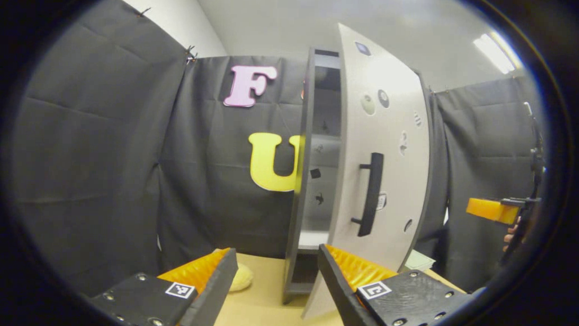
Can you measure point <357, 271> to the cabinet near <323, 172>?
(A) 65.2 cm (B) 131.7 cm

(A)

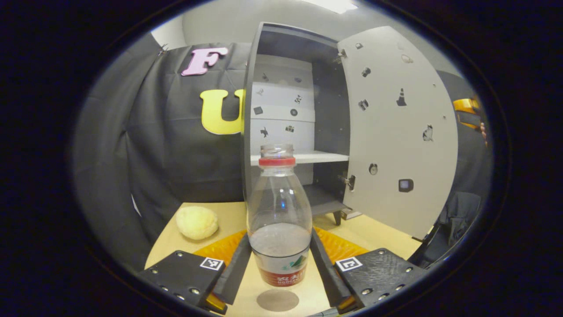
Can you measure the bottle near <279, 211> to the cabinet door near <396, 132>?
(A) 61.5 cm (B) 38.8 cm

(B)

